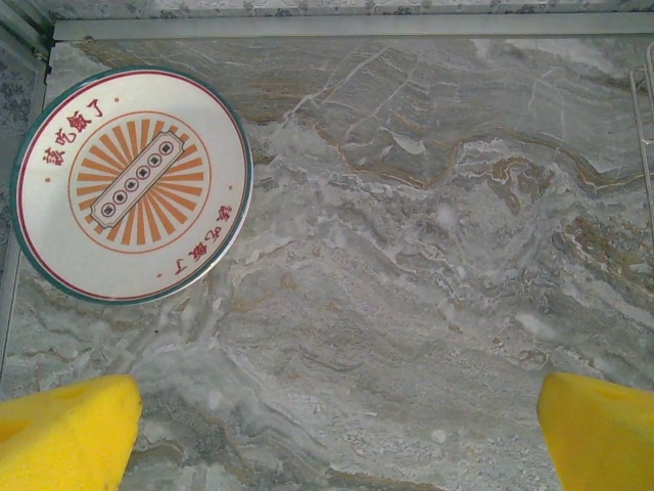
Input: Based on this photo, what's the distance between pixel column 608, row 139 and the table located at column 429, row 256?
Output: 0.183 m
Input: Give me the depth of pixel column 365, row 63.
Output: 0.360 m
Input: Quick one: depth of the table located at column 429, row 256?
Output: 0.327 m
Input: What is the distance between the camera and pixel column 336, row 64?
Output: 0.361 m
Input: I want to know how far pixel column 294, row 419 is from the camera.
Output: 0.312 m
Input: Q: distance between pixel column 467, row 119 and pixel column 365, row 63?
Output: 0.104 m
